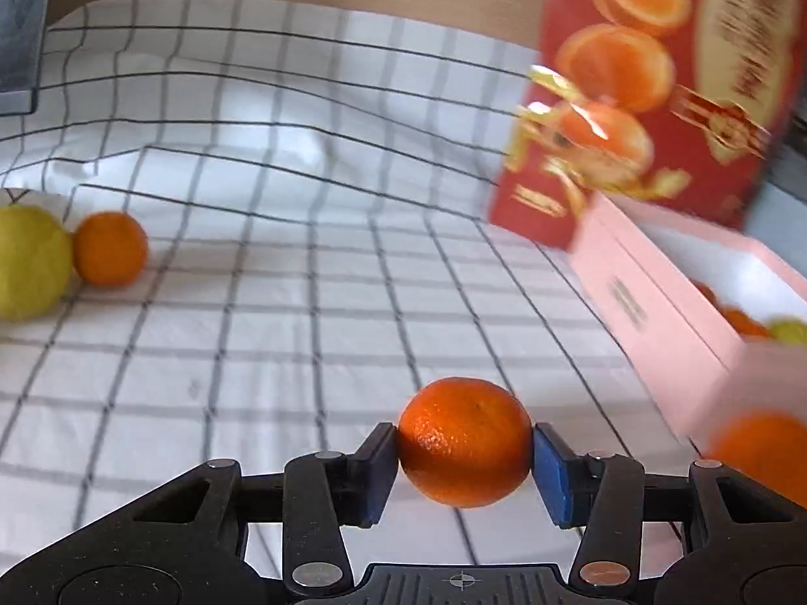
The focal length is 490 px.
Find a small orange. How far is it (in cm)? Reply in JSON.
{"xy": [109, 247], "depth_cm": 21.2}
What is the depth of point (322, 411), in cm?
20.2
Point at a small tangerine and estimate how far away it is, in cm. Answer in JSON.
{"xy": [463, 441], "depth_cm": 13.6}
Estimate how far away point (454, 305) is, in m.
0.302
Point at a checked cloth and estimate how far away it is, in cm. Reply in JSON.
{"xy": [263, 342], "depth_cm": 22.8}
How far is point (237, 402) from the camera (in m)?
0.192
